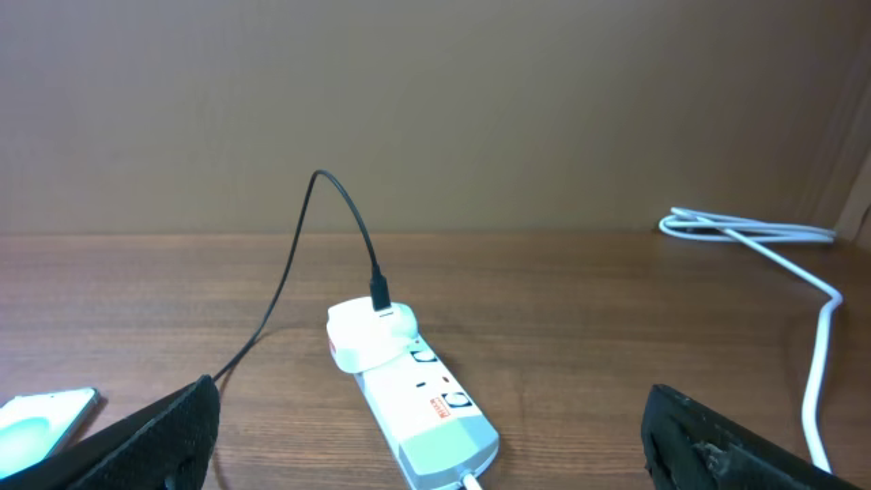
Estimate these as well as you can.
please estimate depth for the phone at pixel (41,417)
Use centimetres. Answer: 32.9
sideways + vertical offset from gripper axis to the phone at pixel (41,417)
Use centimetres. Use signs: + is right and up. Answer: (-29.4, -18.4)
